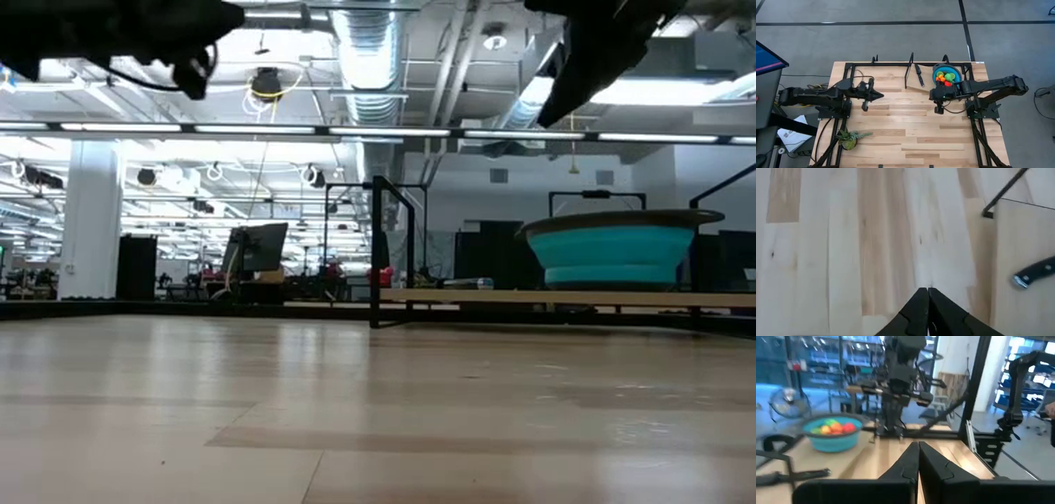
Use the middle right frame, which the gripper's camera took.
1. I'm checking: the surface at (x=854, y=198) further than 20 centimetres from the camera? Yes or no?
Yes.
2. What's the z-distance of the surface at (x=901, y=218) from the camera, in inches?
The camera is 12.8 inches from the surface at (x=901, y=218).
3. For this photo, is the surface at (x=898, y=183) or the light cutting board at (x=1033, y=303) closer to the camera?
Closer: the light cutting board at (x=1033, y=303)
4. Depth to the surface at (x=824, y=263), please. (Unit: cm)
Roughly 29.1 centimetres.
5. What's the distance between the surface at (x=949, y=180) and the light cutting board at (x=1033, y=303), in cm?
~23.5 centimetres
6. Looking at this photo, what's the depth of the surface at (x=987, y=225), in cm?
33.7 centimetres or so.
